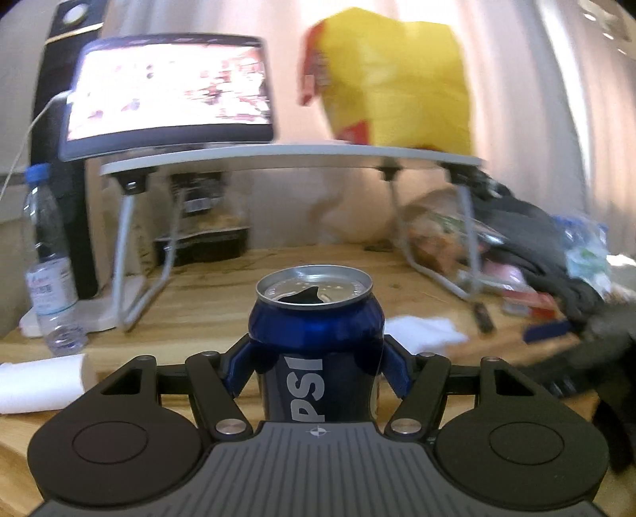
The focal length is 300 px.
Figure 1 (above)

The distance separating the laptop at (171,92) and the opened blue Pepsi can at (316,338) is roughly 0.311 meters.
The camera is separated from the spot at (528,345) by 0.277 meters.
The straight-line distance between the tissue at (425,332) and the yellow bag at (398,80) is 0.297 meters.
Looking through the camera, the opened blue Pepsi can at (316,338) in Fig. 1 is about 0.104 meters away.
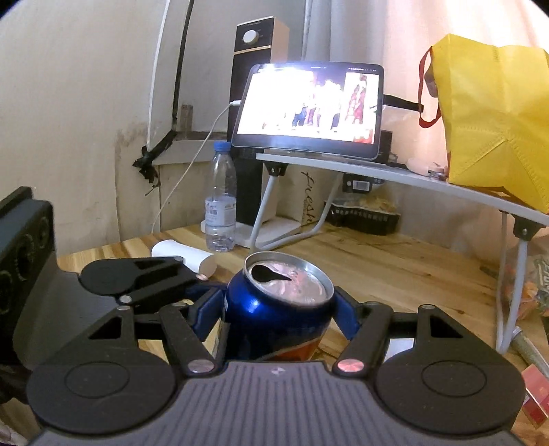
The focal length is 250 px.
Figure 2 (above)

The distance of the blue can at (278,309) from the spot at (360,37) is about 0.883 meters.
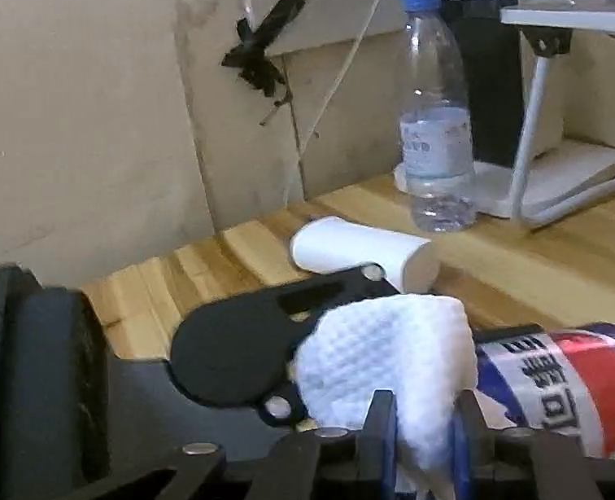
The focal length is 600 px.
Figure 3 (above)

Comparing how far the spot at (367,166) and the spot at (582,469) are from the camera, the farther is the spot at (367,166).
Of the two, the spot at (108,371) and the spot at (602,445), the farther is the spot at (108,371).
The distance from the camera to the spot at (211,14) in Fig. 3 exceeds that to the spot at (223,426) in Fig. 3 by 0.426 meters.
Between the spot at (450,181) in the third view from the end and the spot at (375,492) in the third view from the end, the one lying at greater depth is the spot at (450,181) in the third view from the end.
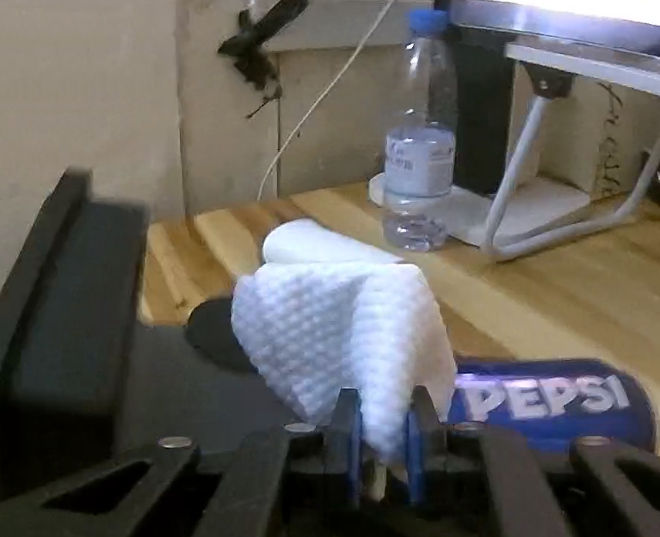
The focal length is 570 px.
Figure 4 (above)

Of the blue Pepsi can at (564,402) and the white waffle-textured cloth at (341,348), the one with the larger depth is the blue Pepsi can.
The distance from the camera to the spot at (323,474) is 0.087 meters.
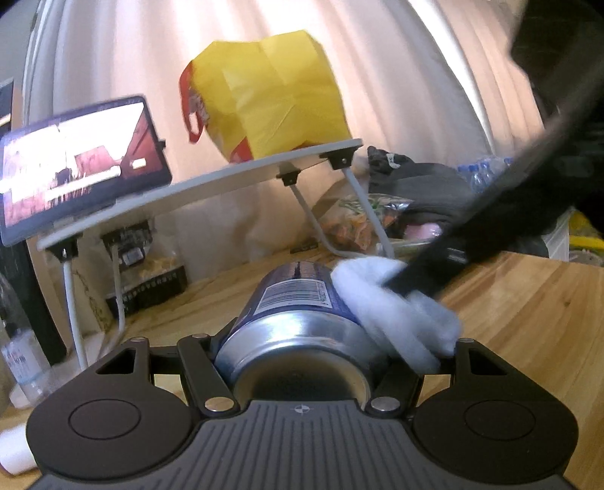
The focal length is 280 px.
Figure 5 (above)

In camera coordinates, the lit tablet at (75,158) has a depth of 0.260 meters.
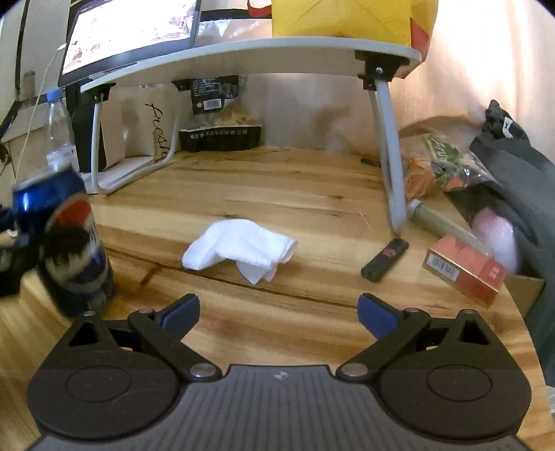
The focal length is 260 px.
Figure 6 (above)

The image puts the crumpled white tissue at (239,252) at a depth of 0.204 meters.
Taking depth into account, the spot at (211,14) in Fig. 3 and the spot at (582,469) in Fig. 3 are 0.635 meters apart.
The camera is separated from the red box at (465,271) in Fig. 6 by 0.193 meters.
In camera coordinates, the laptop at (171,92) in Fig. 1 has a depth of 0.256 meters.
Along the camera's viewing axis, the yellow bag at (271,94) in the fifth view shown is 0.347 meters out.
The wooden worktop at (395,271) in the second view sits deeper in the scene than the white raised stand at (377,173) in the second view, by 0.202 meters.
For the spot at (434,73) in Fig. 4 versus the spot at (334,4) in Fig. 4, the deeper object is the spot at (334,4) in Fig. 4.
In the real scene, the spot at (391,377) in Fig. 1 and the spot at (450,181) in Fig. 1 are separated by 0.312 meters, point to point.
